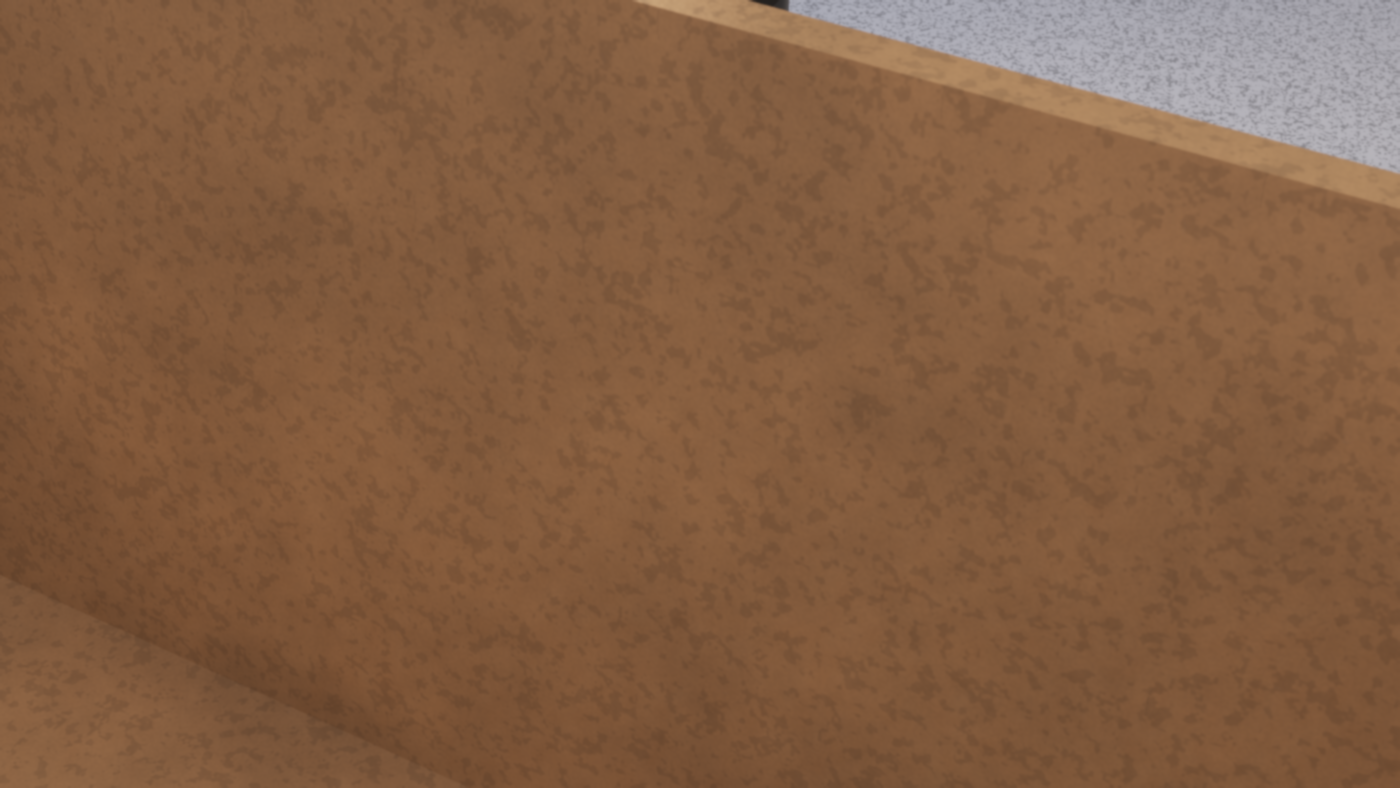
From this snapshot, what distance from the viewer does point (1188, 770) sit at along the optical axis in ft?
1.273

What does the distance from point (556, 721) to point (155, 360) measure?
0.126 meters

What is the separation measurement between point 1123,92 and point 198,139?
494 millimetres

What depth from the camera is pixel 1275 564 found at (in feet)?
1.167

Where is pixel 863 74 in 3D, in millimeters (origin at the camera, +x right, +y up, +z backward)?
(28, 54, -348)

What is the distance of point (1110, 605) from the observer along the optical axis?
1.239ft

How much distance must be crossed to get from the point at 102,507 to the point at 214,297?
0.296ft

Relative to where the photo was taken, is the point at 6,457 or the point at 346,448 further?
the point at 6,457

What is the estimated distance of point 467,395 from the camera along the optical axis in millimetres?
434

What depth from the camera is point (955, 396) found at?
1.219 feet

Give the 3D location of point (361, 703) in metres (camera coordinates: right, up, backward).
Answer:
(-0.083, -0.076, -0.507)

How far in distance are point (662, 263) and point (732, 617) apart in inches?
3.22

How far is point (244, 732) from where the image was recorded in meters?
0.515

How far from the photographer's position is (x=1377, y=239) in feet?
1.040

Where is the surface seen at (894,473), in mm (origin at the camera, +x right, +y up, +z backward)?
(37, -15, -387)

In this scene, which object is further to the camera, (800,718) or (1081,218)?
(800,718)

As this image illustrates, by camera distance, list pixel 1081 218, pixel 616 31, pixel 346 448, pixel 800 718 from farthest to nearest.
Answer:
pixel 346 448
pixel 800 718
pixel 616 31
pixel 1081 218

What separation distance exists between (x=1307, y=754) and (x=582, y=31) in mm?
185

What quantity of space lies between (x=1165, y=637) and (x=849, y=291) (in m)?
0.085

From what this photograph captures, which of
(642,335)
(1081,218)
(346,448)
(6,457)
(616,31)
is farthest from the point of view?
(6,457)

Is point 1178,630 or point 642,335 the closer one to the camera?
point 1178,630

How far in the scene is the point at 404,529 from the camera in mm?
466

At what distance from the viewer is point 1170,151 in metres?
0.327
